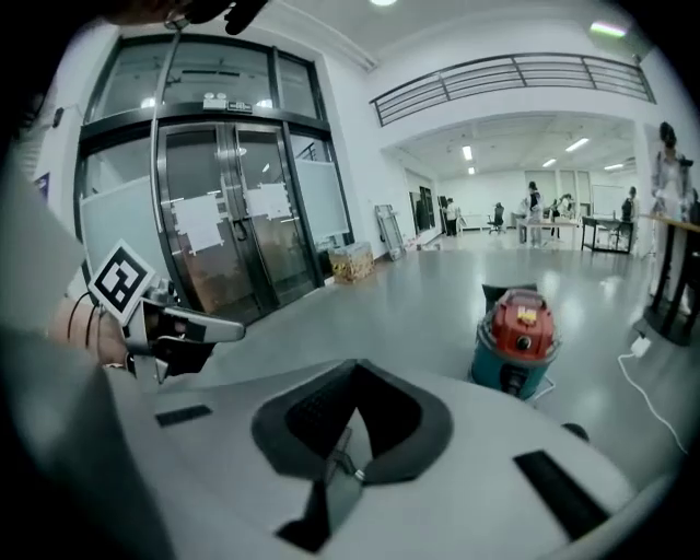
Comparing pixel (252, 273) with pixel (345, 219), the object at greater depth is pixel (345, 219).
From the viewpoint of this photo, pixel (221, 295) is 4.9 feet away.
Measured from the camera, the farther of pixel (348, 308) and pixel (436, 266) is pixel (436, 266).
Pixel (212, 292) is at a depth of 4.7 feet.
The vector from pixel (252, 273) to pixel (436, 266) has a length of 8.4 feet.
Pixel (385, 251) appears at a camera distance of 10.9 feet.
